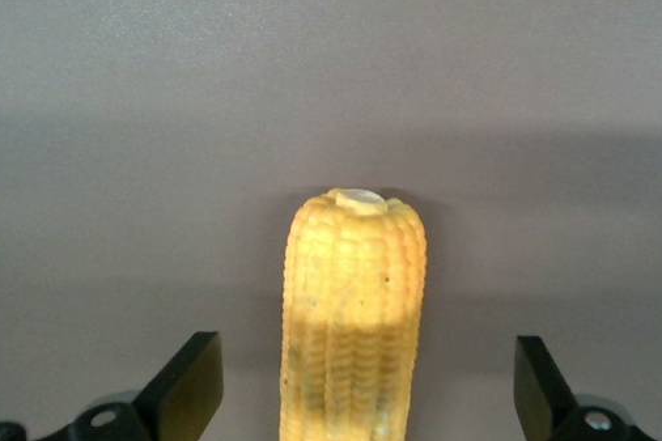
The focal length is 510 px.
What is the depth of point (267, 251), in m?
0.206
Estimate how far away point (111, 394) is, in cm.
21.6
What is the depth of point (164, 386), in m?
0.119
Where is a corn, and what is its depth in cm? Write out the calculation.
Position in the image: (355, 266)
Endpoints: (283, 331), (418, 336)
Span in the image = sqrt((418 - 283)^2 + (336 - 331)^2) = 135 px
Physical span ≈ 4.6 cm
Distance = focal length * physical span / span in the image = 510 * 4.6 / 135 = 17.4 cm
